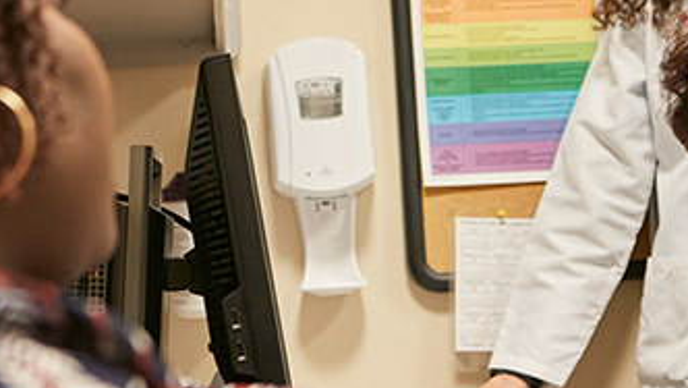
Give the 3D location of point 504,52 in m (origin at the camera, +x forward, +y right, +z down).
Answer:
(1.98, 0.29, -0.25)

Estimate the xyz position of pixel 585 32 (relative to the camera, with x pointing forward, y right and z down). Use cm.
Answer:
(198, 44, -29)

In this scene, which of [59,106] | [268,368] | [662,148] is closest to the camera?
[59,106]

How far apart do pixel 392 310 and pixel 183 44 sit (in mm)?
584

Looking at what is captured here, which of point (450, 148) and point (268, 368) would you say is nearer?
point (268, 368)

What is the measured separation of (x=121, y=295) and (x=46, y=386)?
0.69 m

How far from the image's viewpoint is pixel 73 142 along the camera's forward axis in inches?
20.3

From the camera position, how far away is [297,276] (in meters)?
1.97

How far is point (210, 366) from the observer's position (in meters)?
1.97

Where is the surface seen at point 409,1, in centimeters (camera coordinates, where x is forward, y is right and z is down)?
(198, 12, -34)

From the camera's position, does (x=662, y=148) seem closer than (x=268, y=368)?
No

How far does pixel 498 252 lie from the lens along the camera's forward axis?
1.95 metres

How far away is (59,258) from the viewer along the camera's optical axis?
0.52 m

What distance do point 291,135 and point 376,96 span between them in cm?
18

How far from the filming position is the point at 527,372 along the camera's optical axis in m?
1.81

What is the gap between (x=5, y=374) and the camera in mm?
398

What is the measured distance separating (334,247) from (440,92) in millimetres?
335

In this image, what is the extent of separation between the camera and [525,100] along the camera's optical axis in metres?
1.98

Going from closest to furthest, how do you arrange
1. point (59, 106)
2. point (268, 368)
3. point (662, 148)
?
point (59, 106) < point (268, 368) < point (662, 148)

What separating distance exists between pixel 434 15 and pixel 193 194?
3.32 feet

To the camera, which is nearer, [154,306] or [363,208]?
[154,306]

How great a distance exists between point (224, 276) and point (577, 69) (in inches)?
45.4

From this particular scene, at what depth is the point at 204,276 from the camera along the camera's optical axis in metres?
1.06
